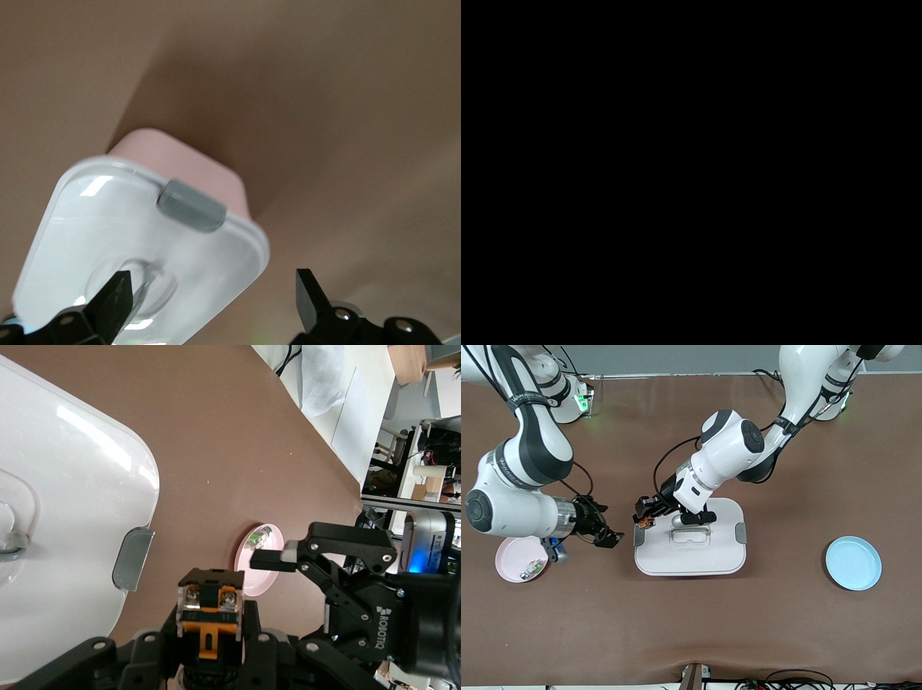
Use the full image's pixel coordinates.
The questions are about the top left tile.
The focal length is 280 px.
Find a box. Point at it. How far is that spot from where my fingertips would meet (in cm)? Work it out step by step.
Where the fingertips would meet: pixel (213, 274), depth ≈ 16.4 cm
Box: pixel (108, 223), depth ≈ 27.9 cm
Forward = object depth - fingertip depth = 27.9 - 16.4 = 11.5 cm
Right of the fingertips ≈ -11.3 cm
Down from the fingertips ≈ -0.9 cm
Straight-line distance = √(forward² + right² + down²) = √(11.5² + (-11.3)² + (-0.9)²) = 16.1 cm
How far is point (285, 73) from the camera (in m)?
0.348
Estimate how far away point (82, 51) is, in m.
0.336
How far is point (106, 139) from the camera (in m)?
0.401
